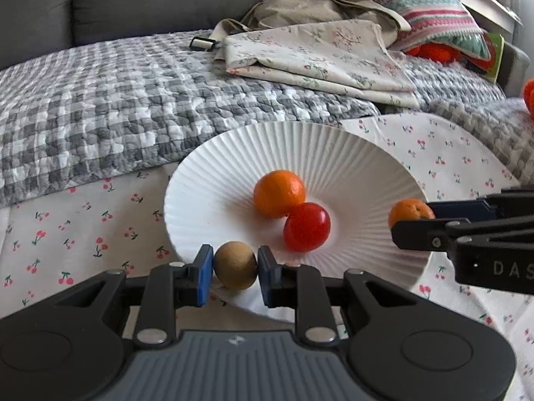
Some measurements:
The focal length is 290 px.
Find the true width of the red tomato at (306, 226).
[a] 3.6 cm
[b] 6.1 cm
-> a
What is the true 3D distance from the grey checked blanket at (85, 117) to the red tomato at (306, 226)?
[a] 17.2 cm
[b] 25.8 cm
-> b
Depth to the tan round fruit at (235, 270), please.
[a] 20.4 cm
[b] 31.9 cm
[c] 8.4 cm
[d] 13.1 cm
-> d
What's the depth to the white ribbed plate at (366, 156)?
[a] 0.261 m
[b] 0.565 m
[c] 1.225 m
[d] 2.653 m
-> a
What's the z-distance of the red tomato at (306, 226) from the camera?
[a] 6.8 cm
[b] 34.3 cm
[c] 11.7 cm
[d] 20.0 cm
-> d
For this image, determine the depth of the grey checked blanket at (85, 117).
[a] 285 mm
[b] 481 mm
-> a
